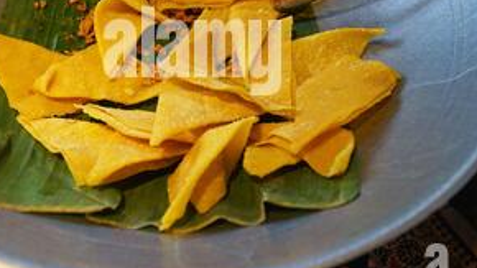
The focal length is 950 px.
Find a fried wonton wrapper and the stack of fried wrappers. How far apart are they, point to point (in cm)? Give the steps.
Fried wonton wrapper: pixel (99, 150), depth ≈ 61.0 cm
Stack of fried wrappers: pixel (198, 101), depth ≈ 62.4 cm
Difference across the image ≈ 7.1 cm
Depth difference = 62.4 - 61.0 = 1.4 cm
Total distance = √(difference across the image² + depth difference²) = √(7.1² + 1.4²) = 7.2 cm
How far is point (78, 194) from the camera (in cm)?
59.0
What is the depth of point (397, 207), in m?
0.55
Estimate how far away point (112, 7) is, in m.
0.68
